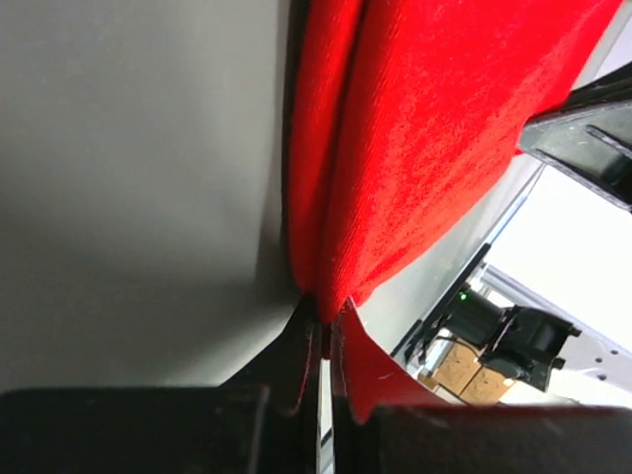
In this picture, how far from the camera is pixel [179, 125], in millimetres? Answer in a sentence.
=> The camera is separated from pixel [179, 125] by 65 mm.
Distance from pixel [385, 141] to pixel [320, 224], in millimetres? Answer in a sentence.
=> distance from pixel [320, 224] to pixel [385, 141] is roughly 25 mm
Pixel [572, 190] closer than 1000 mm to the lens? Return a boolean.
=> true
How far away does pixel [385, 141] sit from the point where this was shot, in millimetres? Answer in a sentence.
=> The camera sees pixel [385, 141] at a depth of 102 mm.
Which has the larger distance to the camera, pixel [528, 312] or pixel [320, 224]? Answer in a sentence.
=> Depth comparison of pixel [528, 312] and pixel [320, 224]: the farther is pixel [528, 312].
